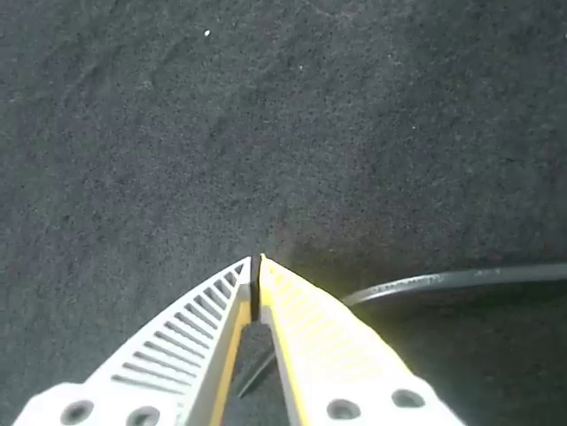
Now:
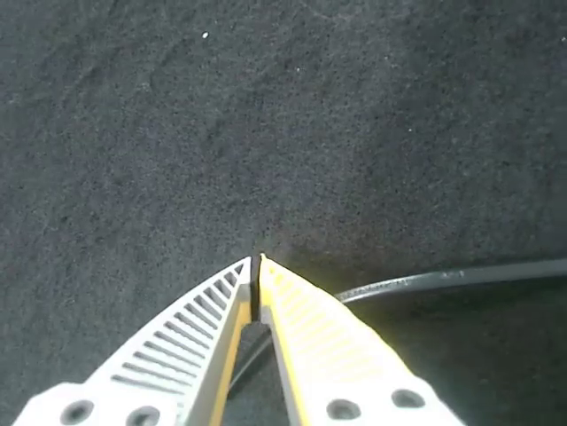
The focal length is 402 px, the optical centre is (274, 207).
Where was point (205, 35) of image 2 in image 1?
[207, 32]
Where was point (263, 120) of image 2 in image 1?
[266, 118]
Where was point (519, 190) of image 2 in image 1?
[523, 187]
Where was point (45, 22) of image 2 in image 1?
[46, 21]
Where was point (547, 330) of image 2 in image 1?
[552, 327]
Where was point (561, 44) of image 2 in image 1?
[564, 41]
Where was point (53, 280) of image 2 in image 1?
[55, 280]
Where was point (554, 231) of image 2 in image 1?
[558, 227]
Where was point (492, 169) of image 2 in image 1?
[496, 166]
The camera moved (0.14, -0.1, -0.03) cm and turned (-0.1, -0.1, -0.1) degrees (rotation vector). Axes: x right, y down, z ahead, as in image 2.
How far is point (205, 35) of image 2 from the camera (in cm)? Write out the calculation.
In image 1: (207, 32)
Lens distortion: small
With the camera's turn undone = (207, 32) rotated by (0.1, 0.1, 0.1) degrees = (208, 31)
Shift in y = 31 - 35 = -4 px, too small to triangulate
Depth by eye: about 14.5 cm
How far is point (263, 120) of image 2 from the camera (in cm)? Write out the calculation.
In image 1: (266, 118)
Lens distortion: small
With the camera's turn undone = (266, 118) rotated by (0.1, 0.1, 0.1) degrees = (267, 117)
Shift in x = 267 - 263 = 4 px, too small to triangulate
Depth by eye: about 13.8 cm
